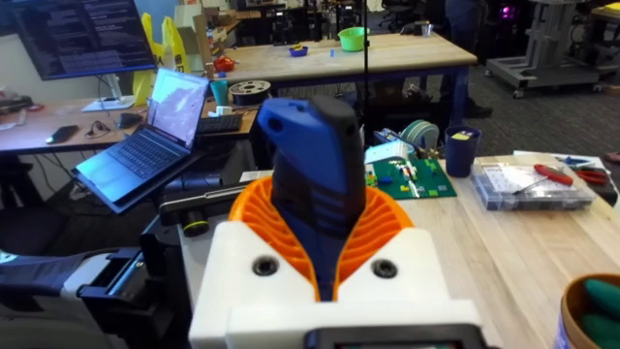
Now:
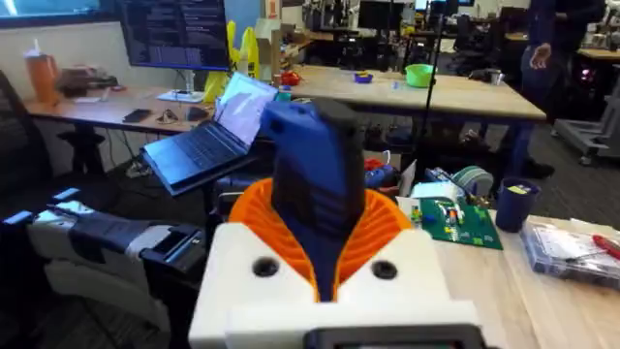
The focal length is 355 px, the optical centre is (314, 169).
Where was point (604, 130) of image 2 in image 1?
[530, 62]
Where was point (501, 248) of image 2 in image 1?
[455, 195]
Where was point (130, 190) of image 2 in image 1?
[77, 213]
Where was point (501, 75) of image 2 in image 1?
[430, 25]
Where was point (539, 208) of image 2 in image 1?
[485, 146]
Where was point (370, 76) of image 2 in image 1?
[305, 48]
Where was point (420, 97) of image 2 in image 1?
[358, 61]
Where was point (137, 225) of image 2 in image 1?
[70, 261]
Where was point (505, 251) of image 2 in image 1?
[459, 197]
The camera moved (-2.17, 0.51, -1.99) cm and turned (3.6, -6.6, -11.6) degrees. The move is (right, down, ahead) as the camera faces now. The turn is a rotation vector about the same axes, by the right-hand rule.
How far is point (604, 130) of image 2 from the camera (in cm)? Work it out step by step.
In image 1: (530, 62)
Lens distortion: small
With the camera's turn undone = (530, 62) rotated by (-3.6, 6.6, 11.6) degrees = (604, 131)
Shift in y = 131 - 130 = 1 px, too small to triangulate
Depth by eye: about 340.7 cm
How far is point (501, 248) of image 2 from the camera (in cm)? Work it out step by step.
In image 1: (455, 195)
Lens distortion: small
With the camera's turn undone = (455, 195) rotated by (-3.6, 6.6, 11.6) degrees = (495, 253)
Shift in x = 495 - 501 = -6 px, too small to triangulate
Depth by eye: about 73.9 cm
